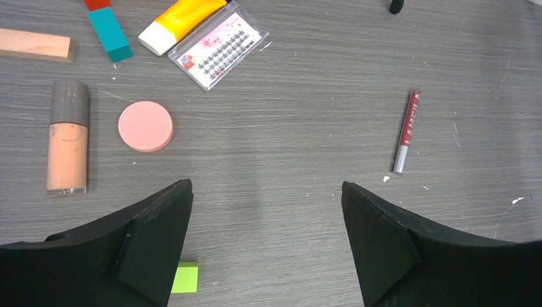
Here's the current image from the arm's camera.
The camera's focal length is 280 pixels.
Scanning the photo bottom row first and moving up, which gets encountered earlier, the pink round compact seen at x=146, y=126 or the yellow tube seen at x=182, y=16?
Options: the yellow tube | the pink round compact
the pink round compact
Viewed from the camera, which direction does the grey cap seen at x=69, y=102 move if it trades places with the red pencil seen at x=406, y=131: left or right?
Options: left | right
right
Would you disagree or agree with calling it a mistake to say the yellow tube seen at x=182, y=16 is left of the gripper from the camera's view?
Options: disagree | agree
disagree
Counting sideways only, which of the red pencil seen at x=406, y=131 or the grey cap seen at x=69, y=102 sits farther from the left side of the frame?
Options: the grey cap | the red pencil
the red pencil
If the image is covered over from the bottom upward, is the yellow tube seen at x=182, y=16 hidden before the red pencil seen at x=406, y=131?
Options: yes | no
no
